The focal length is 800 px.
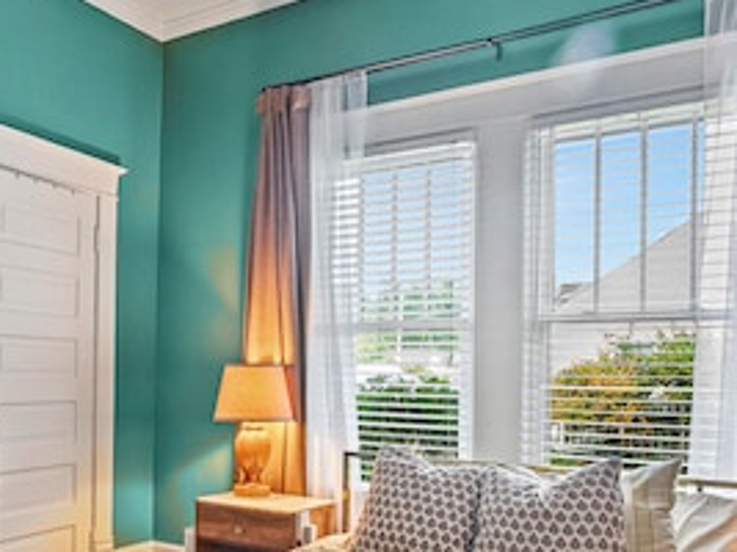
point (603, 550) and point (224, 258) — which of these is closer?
point (603, 550)

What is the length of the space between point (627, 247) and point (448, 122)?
92cm

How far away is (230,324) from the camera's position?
400 centimetres

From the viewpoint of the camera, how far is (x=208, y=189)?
4164mm

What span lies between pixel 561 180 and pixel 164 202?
2065mm

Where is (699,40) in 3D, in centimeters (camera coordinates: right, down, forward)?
(113, -82, 323)

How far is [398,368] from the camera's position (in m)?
3.63

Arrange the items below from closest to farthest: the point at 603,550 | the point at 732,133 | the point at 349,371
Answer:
1. the point at 603,550
2. the point at 732,133
3. the point at 349,371

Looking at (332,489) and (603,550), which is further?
(332,489)

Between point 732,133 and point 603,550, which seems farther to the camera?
point 732,133

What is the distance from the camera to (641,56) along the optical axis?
331 cm

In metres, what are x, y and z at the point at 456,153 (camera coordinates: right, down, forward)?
(0.35, -0.51, 3.64)

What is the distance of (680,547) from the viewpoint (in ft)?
8.21

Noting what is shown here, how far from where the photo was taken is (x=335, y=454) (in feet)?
11.8

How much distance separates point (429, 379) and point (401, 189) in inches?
33.9

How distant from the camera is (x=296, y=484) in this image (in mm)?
3652

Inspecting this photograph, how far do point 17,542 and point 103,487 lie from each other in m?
0.58

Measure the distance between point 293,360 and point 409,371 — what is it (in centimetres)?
53

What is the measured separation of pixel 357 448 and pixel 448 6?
6.46ft

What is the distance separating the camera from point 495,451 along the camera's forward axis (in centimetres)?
340

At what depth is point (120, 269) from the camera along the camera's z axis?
404cm

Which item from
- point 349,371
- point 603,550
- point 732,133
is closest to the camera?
point 603,550

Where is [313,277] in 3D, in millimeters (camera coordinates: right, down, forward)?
(-274, 13, 3733)
